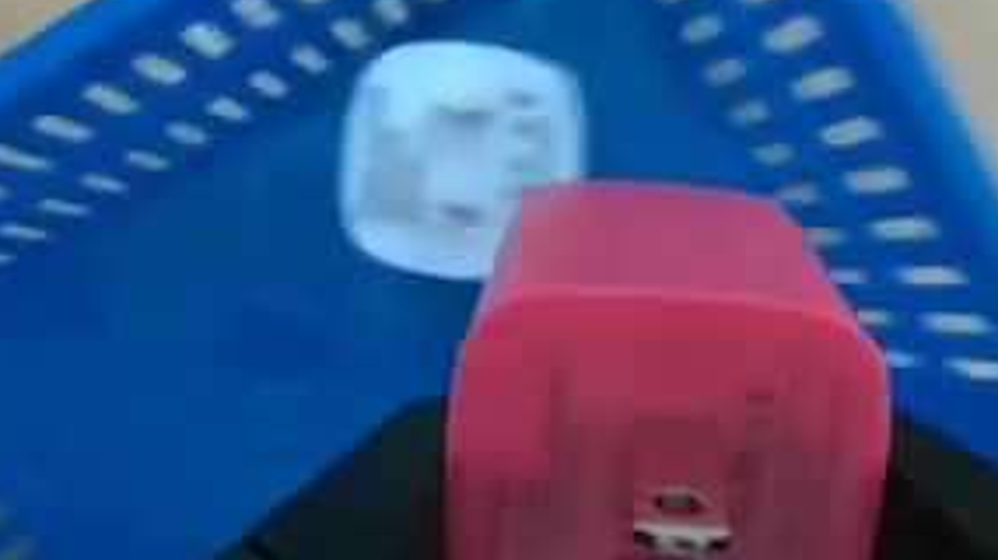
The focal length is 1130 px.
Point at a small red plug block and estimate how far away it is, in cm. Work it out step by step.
Position in the image: (667, 470)
Opposite edges: (450, 418), (885, 466)
Size in pixels = sqrt((885 - 450)^2 + (466 - 418)^2) = 438 px
Actual size ≈ 3.4 cm
Depth = focal length * actual size / size in pixels = 1130 * 3.4 / 438 = 8.8 cm
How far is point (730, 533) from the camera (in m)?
0.087
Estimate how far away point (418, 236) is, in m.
0.142
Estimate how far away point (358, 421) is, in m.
0.182
